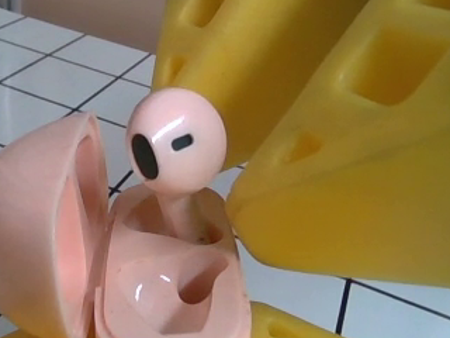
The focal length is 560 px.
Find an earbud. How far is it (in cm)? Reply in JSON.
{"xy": [176, 130], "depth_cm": 7.8}
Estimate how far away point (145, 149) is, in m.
0.078
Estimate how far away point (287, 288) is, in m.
0.402
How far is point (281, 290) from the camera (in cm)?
39.9
